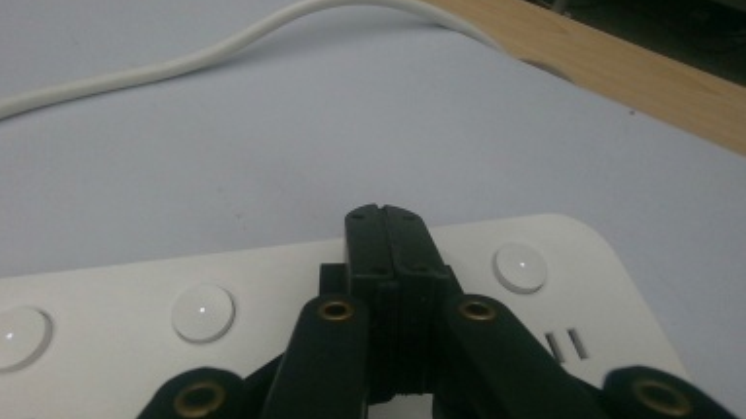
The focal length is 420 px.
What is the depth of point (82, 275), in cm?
10.5
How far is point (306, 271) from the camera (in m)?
0.110
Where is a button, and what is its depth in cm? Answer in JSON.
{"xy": [16, 336], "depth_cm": 9.5}
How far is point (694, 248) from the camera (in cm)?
16.2
